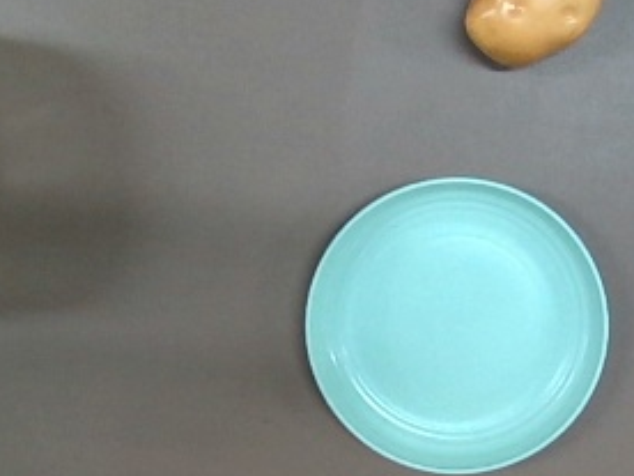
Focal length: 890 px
**Need depth of point <400, 42> from the camera. [inches] Reply in plain English.**
22.8 in from the camera.

**What distance separates point <421, 125> from the camera? [inches] Reply in plain English.**
Looks like 23.0 in.

**How far would I have to move to get from point <421, 125> to point <187, 49> in a straight line? [inches] Reply in plain English.**
About 6.3 in apart.

**Report the depth value at point <387, 8>. [inches] Reply in plain English.**
Around 22.8 in.

**How far does point <299, 136> sit from point <400, 42>? [inches] Reply in plain English.**
~3.5 in

**What's the depth of point <299, 136> in this frame? [inches] Reply in plain English.**
It's 23.5 in away.

**At what distance from the camera does point <70, 408> appear? [inches] Reply in plain English.**
Estimated at 25.3 in.

